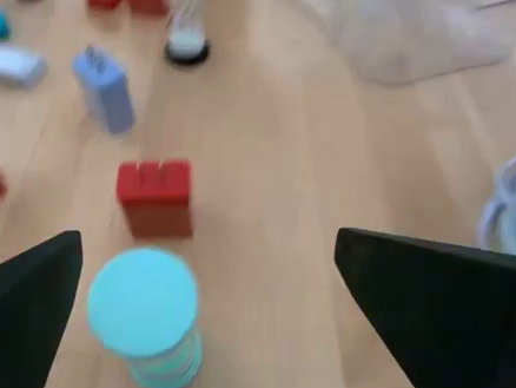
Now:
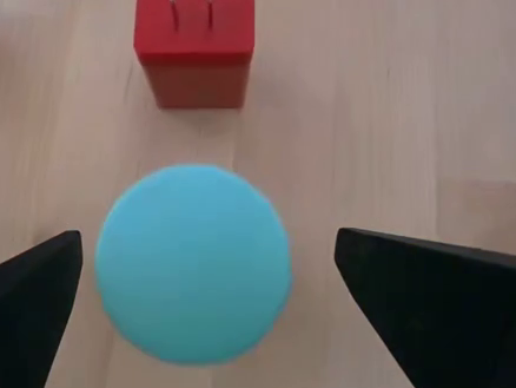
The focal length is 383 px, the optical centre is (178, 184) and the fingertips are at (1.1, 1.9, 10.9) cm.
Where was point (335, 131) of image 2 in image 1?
[257, 249]
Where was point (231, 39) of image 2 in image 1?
[176, 188]
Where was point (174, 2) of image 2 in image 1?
[141, 168]
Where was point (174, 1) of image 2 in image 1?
[141, 168]
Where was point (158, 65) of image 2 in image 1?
[132, 205]
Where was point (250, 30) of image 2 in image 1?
[188, 182]
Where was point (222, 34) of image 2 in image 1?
[170, 185]
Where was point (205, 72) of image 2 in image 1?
[162, 209]
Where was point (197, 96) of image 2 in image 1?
[159, 227]
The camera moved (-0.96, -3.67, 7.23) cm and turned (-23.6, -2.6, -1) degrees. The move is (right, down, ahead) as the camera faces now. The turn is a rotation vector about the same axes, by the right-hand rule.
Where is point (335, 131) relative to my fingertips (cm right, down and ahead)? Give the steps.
In image 1: (257, 249)
Lens distortion: small
With the camera's turn undone = (257, 249) rotated by (23.6, 2.6, 1) degrees = (277, 90)
Shift in x = 277 - 335 = -58 px
Pixels from centre = 277 - 178 = 99 px
Depth = (focal length × move right - pixels from centre × move ahead) / shift = (383 × (-0.96) - 99 × 7.23) / (-58) = (-367.68 - 715.77) / (-58) = -1083.45 / (-58) = 18.7 cm
Right of the camera = (x - centre x) × depth / focal length = (335 - 178) × 18.7 / 383 = 7.7 cm
Down from the camera = (y - centre y) × depth / focal length = (131 - 184) × 18.7 / 383 = -2.6 cm
Offset = (right, down, depth) - fingertips = (7.7, -2.6, 18.7) - (1.1, 1.9, 10.9) = (6.6, -4.5, 7.8) cm
Is that point where the fingertips would close? no
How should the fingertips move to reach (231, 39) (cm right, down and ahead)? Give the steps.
In image 1: (176, 188)
Lens distortion: small
With the camera's turn undone = (176, 188) rotated by (23.6, 2.6, 1) degrees = (196, 21)
Shift in x = 196 - 231 = -35 px
Pixels from centre = 196 - 178 = 18 px
Depth = (focal length × move right - pixels from centre × move ahead) / shift = (383 × (-0.96) - 18 × 7.23) / (-35) = (-367.68 - 130.14) / (-35) = -497.82 / (-35) = 14.2 cm
Right of the camera = (x - centre x) × depth / focal length = (231 - 178) × 14.2 / 383 = 2.0 cm
Down from the camera = (y - centre y) × depth / focal length = (39 - 184) × 14.2 / 383 = -5.4 cm
Offset = (right, down, depth) - fingertips = (2.0, -5.4, 14.2) - (1.1, 1.9, 10.9) = (0.9, -7.3, 3.3) cm
Is that point where the fingertips would close? no
